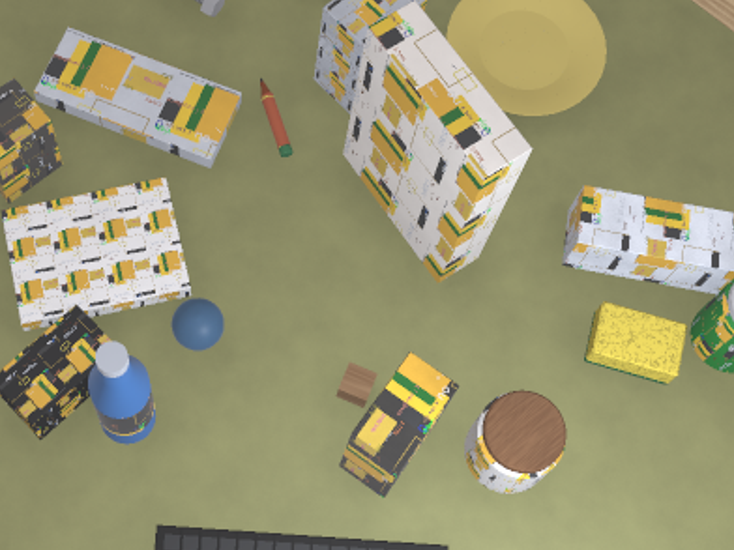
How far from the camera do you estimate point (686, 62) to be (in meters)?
1.67

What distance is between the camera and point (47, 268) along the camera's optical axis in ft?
4.85

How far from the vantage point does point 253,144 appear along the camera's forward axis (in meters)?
1.58

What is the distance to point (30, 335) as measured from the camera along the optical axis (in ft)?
4.85

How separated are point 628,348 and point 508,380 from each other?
13.1 cm

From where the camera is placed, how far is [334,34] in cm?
148.4

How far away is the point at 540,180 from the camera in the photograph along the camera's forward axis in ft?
5.25

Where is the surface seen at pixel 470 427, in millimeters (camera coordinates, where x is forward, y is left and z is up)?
(1481, -109, -161)

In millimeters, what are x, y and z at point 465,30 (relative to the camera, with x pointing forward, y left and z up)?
(1642, -117, 292)

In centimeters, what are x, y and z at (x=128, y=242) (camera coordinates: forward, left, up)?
(149.6, 26.2, 3.6)

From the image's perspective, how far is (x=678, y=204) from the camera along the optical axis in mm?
1523

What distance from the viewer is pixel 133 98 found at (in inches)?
61.25

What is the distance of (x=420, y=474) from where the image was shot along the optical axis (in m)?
1.47
